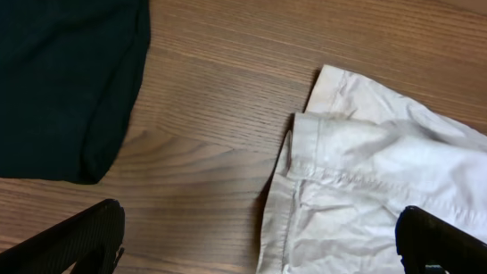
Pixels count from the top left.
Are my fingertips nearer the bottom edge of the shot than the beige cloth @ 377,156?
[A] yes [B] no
A
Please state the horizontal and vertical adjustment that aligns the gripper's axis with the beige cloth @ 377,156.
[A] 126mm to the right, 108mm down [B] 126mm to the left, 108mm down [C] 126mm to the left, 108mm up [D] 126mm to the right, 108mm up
A
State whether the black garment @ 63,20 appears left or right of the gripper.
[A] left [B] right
A
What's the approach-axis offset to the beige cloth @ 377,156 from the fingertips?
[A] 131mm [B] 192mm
B
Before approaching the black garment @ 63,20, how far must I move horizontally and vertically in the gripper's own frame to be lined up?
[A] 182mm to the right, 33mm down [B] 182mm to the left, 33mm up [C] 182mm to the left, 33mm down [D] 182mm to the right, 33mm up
B
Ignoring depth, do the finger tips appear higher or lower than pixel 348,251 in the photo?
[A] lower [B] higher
B
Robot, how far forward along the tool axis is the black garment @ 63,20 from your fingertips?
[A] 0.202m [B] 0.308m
A
